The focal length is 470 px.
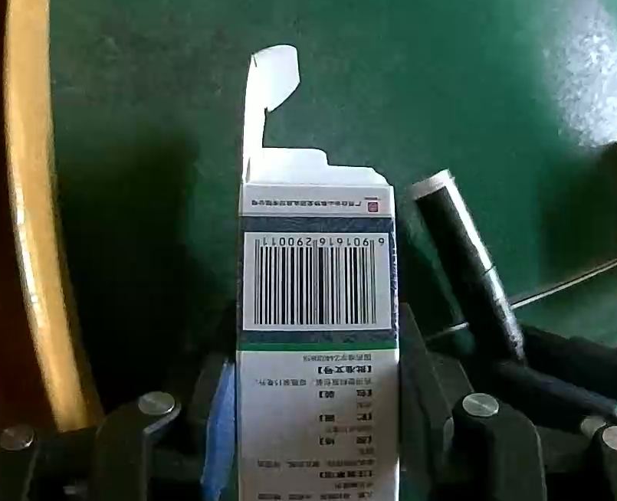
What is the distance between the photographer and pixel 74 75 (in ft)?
0.432

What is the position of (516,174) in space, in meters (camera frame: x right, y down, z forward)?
(0.088, -0.031, 0.185)

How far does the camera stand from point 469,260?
14.4 cm

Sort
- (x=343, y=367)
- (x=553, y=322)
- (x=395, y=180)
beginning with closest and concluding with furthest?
(x=343, y=367) < (x=395, y=180) < (x=553, y=322)

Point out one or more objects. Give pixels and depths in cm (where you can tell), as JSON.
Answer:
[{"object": "green table", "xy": [474, 73], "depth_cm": 18.4}, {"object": "white medicine carton", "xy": [318, 318], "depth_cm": 9.5}, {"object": "cardboard box", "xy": [34, 87]}]

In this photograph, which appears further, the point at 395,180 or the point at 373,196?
the point at 395,180

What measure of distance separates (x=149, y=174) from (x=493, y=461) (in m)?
0.120

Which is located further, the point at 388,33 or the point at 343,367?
the point at 388,33

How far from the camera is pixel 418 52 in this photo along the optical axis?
0.573 feet

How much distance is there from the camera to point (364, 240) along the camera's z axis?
0.318 ft

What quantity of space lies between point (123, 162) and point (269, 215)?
2.58 inches

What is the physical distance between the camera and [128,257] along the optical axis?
0.440ft

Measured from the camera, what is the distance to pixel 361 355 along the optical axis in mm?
94

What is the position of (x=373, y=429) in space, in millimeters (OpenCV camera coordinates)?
(13, 37, 92)

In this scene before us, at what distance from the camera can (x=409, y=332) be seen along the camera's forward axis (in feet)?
0.340

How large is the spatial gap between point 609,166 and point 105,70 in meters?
0.237

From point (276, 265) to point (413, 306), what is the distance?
8.2cm

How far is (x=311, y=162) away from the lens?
0.105 metres
